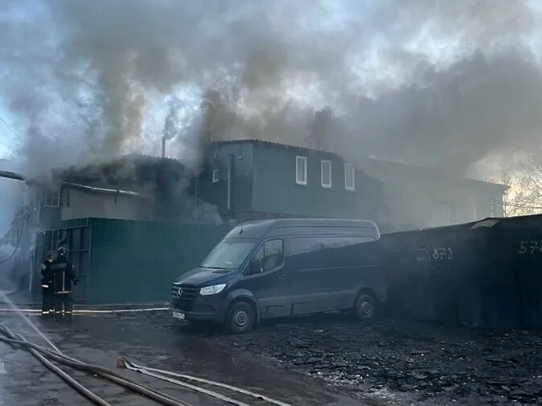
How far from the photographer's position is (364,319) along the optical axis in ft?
40.8

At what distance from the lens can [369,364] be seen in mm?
7962

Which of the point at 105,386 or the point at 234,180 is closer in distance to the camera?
the point at 105,386

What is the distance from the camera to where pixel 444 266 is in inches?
444

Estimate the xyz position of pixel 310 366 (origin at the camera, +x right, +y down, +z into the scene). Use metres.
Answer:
(0.59, 2.43, 8.04)

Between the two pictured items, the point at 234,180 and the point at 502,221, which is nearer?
the point at 502,221

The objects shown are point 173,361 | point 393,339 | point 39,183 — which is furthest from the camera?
point 39,183

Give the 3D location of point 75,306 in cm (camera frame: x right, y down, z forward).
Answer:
(-587, 311, 1585)

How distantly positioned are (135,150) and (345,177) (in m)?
9.80

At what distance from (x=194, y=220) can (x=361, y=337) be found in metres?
14.1

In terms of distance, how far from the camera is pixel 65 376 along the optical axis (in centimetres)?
663

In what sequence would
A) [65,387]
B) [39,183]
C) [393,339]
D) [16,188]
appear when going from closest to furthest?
[65,387] → [393,339] → [39,183] → [16,188]

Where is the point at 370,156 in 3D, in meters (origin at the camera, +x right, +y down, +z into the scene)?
(3.90, -1.82, 21.44)

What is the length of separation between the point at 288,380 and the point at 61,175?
16274mm

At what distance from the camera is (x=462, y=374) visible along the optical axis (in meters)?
7.22

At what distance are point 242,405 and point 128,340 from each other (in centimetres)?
520

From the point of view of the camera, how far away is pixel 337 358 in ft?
27.6

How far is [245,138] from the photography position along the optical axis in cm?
2274

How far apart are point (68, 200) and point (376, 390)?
57.9 ft

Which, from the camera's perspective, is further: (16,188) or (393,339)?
(16,188)

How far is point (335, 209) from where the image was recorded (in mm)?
24944

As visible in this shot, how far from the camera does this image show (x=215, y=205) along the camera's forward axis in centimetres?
2342

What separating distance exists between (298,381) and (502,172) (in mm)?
18166
